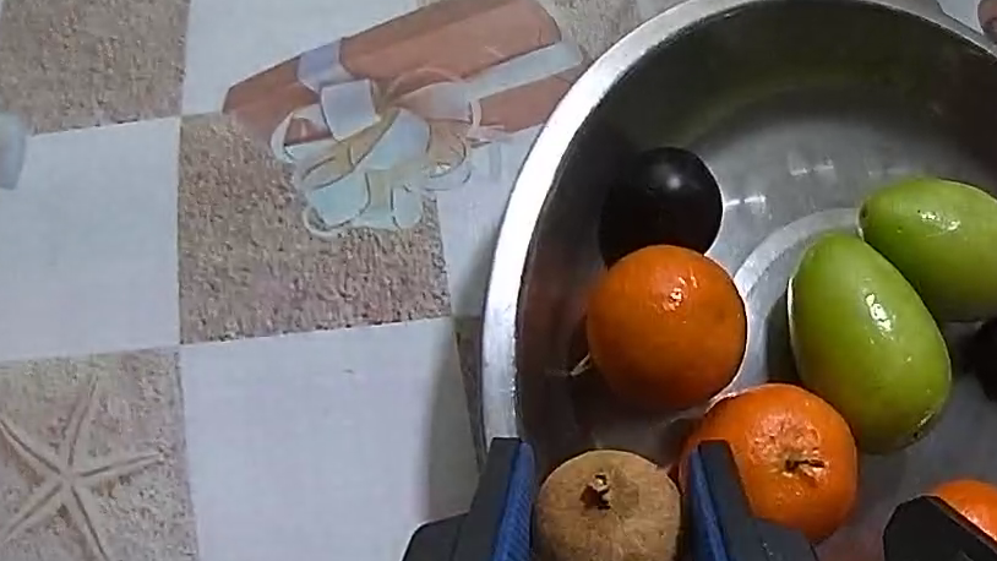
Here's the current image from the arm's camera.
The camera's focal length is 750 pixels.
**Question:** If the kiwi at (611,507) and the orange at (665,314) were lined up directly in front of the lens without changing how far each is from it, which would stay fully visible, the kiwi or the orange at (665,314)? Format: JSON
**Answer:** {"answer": "the kiwi"}

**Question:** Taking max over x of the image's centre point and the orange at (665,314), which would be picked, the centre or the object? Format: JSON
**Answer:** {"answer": "the object"}

